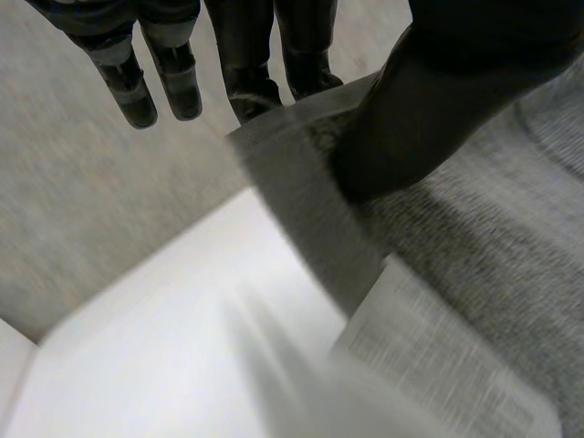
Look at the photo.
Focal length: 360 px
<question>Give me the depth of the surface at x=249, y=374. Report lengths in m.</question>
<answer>0.291 m</answer>
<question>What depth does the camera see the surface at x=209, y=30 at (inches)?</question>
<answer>23.1 in</answer>
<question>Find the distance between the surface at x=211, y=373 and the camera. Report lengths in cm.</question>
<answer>31.3 cm</answer>
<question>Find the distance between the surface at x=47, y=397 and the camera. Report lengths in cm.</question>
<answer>42.7 cm</answer>
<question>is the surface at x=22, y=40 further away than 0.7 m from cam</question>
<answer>no</answer>
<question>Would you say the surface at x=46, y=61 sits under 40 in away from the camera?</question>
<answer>yes</answer>
